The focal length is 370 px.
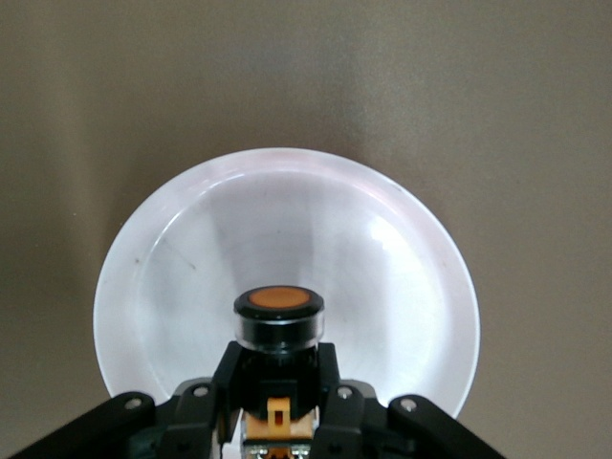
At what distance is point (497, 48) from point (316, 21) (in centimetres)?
8.2

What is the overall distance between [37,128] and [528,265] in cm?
24.9

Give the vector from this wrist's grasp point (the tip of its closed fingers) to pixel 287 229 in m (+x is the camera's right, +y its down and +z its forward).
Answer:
(0.001, -0.060, 0.014)

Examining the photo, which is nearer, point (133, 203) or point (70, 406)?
point (133, 203)

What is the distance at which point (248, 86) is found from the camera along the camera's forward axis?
17.0 cm

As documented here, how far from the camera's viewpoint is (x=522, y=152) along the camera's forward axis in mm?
173

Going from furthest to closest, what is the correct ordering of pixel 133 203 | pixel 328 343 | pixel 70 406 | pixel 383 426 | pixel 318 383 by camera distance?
pixel 70 406 > pixel 133 203 > pixel 328 343 > pixel 318 383 > pixel 383 426

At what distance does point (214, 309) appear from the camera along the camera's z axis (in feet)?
0.614

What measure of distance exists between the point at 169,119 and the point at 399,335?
154 mm

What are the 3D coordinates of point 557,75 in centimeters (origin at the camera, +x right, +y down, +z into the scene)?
(11.2, -7.1, 16.6)

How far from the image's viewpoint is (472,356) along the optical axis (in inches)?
6.97

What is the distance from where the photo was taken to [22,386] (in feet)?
0.673

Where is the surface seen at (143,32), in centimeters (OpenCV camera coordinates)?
(-7.5, -9.0, 16.6)

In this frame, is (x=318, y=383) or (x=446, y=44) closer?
(x=318, y=383)

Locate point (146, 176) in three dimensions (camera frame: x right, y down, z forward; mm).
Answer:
(-79, -27, 180)

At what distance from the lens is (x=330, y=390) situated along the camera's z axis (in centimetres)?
12.0

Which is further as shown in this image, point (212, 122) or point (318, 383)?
point (212, 122)

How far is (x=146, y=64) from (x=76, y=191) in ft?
0.234

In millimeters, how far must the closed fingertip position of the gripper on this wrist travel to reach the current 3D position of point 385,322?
56

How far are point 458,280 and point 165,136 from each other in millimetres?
155

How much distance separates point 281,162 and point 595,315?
0.177m

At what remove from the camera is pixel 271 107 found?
17.2 centimetres

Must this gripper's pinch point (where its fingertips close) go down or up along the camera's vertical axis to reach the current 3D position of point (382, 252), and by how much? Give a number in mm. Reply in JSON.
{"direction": "up", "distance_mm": 49}

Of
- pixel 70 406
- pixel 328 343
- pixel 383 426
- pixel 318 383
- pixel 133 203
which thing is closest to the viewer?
pixel 383 426

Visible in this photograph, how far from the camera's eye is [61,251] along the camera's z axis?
7.43 inches

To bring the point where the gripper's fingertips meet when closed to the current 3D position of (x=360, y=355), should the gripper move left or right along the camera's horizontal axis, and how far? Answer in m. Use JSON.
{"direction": "right", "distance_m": 0.037}

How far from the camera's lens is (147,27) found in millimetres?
166
